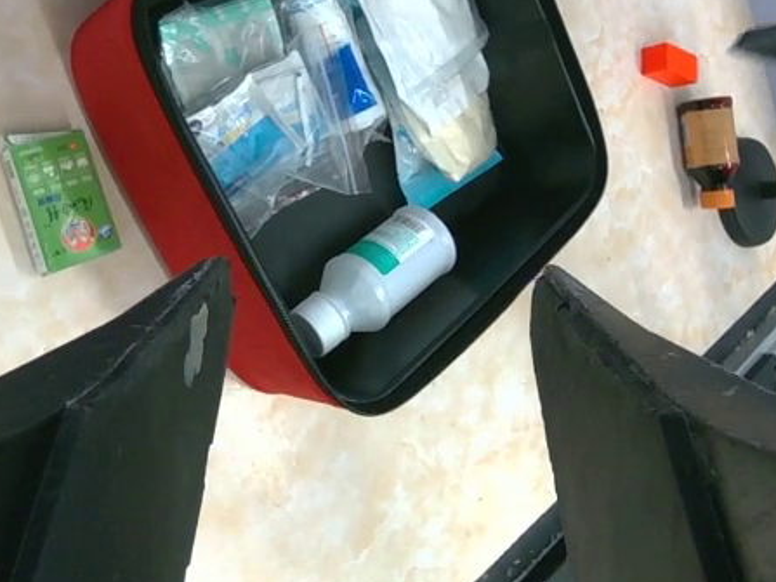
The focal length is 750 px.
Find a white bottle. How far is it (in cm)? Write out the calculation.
Location: (396, 261)
Opposite edges: (349, 250), (395, 313)
Span in pixels = sqrt((395 - 349)^2 + (313 - 250)^2) = 78 px
Physical span: about 4.1 cm
Distance = focal length * physical span / span in pixels = 750 * 4.1 / 78 = 39.4 cm
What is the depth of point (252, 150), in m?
0.373
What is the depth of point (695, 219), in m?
0.695
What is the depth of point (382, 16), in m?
0.413
